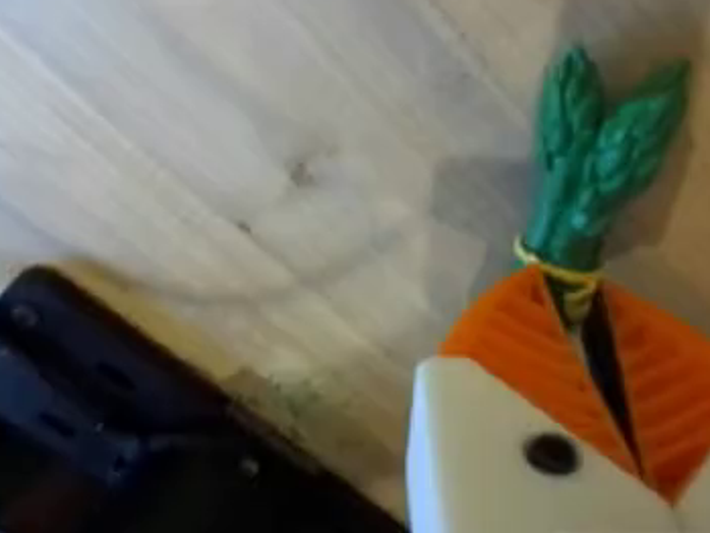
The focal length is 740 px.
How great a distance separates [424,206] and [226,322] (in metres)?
0.08

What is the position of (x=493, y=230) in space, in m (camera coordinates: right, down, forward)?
(0.040, -0.010, 0.213)

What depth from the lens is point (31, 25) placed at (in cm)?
20.1

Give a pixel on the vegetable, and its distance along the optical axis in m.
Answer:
(595, 145), 0.192 m

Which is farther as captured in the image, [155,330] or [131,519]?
[155,330]

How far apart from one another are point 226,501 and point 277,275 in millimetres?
80

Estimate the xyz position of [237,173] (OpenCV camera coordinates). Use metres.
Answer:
(-0.034, -0.027, 0.216)

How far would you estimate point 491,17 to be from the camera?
7.08 inches

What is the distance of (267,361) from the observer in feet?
0.84

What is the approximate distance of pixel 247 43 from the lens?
7.62 inches

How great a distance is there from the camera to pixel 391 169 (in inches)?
8.16

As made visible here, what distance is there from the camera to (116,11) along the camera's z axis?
195mm

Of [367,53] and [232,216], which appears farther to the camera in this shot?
[232,216]

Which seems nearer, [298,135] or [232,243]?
[298,135]

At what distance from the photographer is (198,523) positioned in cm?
23.8

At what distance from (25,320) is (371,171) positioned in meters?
0.13

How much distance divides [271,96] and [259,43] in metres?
0.01

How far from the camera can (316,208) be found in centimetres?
21.9
